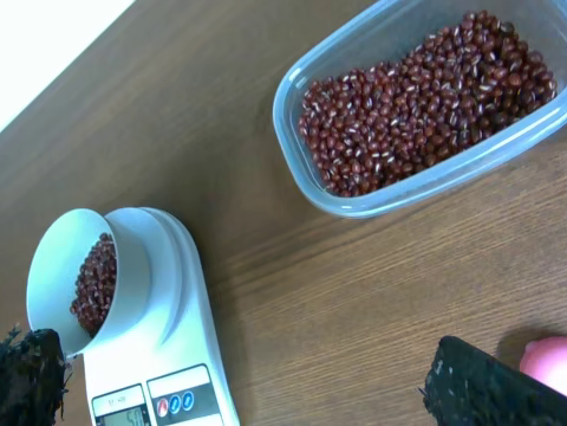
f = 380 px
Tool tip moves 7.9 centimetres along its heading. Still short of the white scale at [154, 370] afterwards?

Yes

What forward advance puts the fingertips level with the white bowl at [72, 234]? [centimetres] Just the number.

23.8

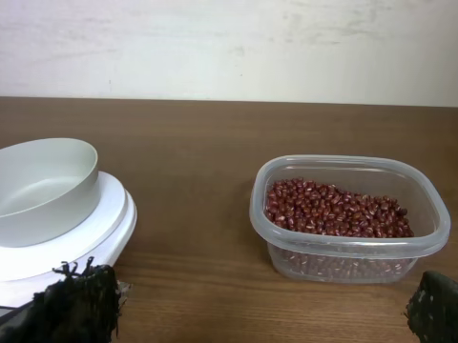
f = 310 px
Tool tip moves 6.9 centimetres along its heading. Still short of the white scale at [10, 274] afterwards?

Yes

